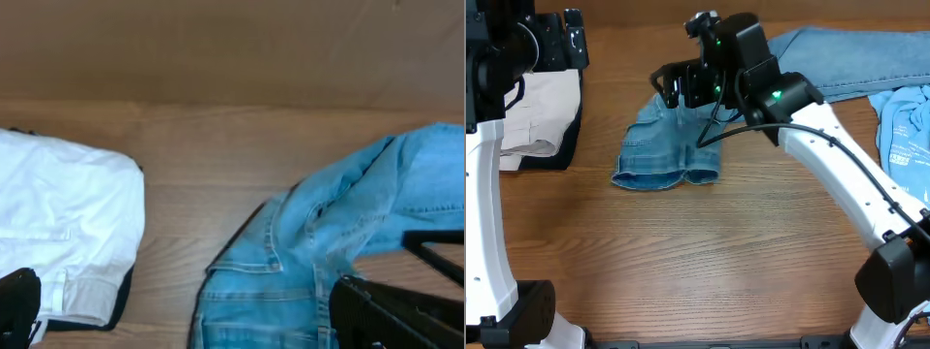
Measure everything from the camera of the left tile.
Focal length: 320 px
Q1. how far to the jeans near (331,262) from the fingertips
a. 1071 millimeters
b. 641 millimeters
c. 229 millimeters
d. 383 millimeters
A1. d

